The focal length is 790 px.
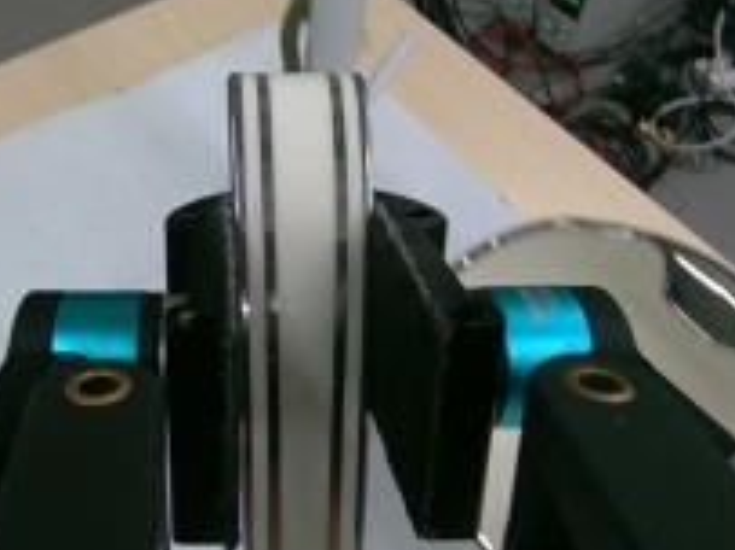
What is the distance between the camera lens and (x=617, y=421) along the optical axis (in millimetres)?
68

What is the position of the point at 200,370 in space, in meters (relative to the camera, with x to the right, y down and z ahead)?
(-0.017, 0.010, 0.078)

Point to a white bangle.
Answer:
(291,182)

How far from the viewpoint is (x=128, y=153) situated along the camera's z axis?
1.423ft

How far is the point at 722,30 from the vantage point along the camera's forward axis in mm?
1506

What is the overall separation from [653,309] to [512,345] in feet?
0.736

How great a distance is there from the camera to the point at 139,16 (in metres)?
0.531

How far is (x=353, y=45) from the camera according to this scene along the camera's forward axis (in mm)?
295

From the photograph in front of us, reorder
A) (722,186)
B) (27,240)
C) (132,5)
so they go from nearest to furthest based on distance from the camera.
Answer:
(27,240) → (722,186) → (132,5)

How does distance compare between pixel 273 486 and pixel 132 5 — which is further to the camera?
pixel 132 5

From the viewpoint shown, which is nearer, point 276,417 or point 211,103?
point 276,417

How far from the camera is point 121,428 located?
0.061 metres

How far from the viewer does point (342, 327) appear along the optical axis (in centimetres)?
9.0

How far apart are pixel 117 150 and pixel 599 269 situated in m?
0.269

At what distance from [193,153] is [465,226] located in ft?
0.506

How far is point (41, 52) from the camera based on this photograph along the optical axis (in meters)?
0.502

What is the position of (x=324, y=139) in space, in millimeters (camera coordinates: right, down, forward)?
(-5, -15, 85)

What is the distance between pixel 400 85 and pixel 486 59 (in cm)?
98.8
